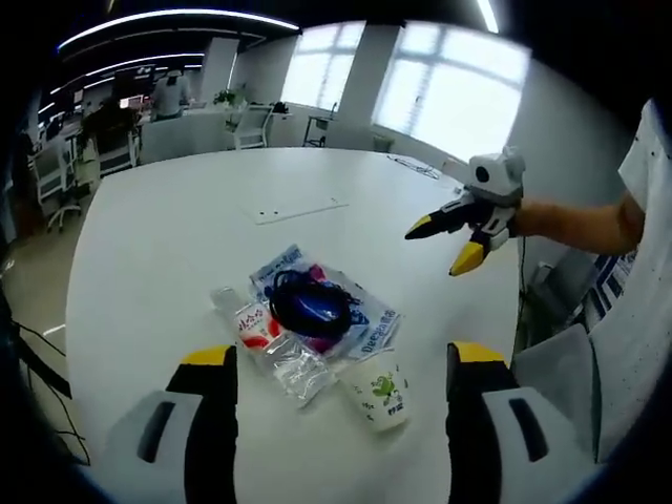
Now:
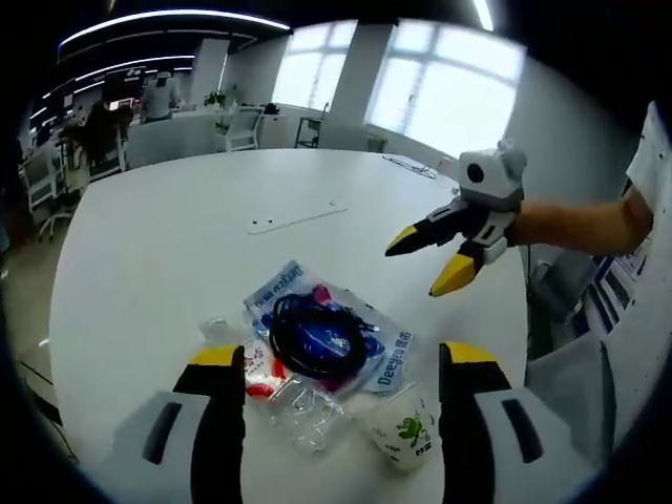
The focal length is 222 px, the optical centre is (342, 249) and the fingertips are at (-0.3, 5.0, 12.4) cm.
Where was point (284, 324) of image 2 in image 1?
[283, 295]
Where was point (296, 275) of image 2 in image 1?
[296, 257]
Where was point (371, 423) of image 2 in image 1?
[350, 380]
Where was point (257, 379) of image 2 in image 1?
[256, 333]
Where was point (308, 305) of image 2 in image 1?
[305, 280]
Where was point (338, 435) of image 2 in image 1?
[323, 393]
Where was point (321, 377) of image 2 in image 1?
[311, 339]
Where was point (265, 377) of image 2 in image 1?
[262, 331]
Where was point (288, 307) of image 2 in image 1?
[287, 280]
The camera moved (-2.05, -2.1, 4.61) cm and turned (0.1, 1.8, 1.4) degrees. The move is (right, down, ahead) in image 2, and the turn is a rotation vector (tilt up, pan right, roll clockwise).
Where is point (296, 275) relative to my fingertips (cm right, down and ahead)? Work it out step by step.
Match in image 1: (296, 257)
Lens distortion: small
Corrected for the turn = (296, 257) rotated by (-0.1, -1.8, -1.4) degrees = (289, 259)
Parallax in y = 259 - 275 = -16 px
Pixels from centre = 259 - 249 = 10 px
Depth = (focal length * move down - pixels from centre * move ahead) / parallax = (222 * (-2.1) - 10 * 4.61) / (-16) = (-466.2 - 46.1) / (-16) = -512.3 / (-16) = 32.0 cm
Right of the camera ~ -6.8 cm
Down from the camera ~ 3.8 cm
From the fingertips = (right, down, depth) - fingertips = (-6.8, 3.8, 32.0) - (-0.3, 5.0, 12.4) = (-6.5, -1.2, 19.6) cm
Between the fingers? no
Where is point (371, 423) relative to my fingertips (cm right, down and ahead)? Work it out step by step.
Match in image 1: (350, 380)
Lens distortion: too large to triangulate
Depth ~ 14.9 cm
Right of the camera ~ 2.5 cm
Down from the camera ~ 15.3 cm
From the fingertips = (right, down, depth) - fingertips = (2.5, 15.3, 14.9) - (-0.3, 5.0, 12.4) = (2.8, 10.3, 2.5) cm
Between the fingers? no
